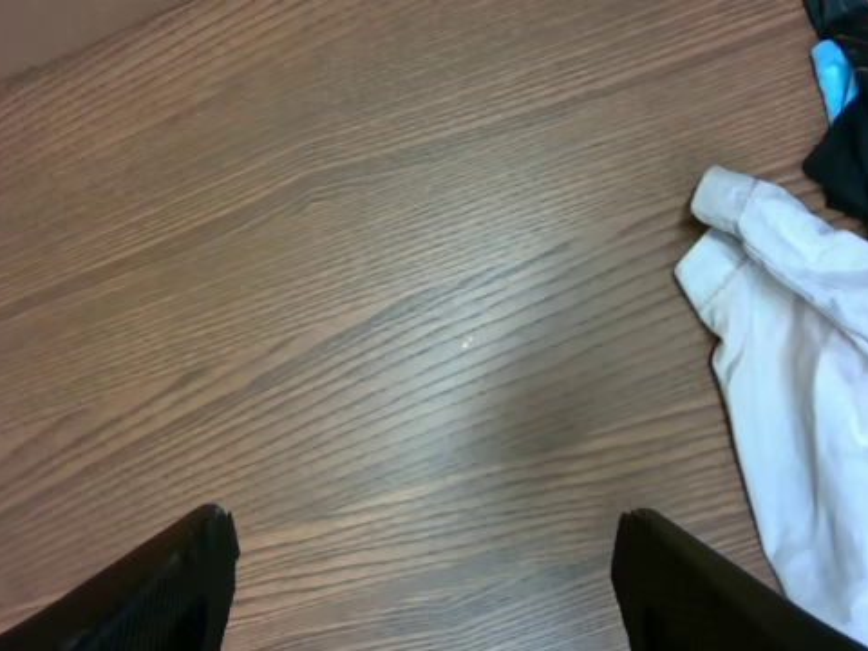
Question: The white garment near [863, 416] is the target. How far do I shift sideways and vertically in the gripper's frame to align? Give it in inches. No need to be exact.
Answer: Right: 9 in, then down: 4 in.

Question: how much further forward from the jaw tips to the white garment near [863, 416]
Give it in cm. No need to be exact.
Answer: 20 cm.

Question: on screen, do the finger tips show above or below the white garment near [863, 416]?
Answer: Below.

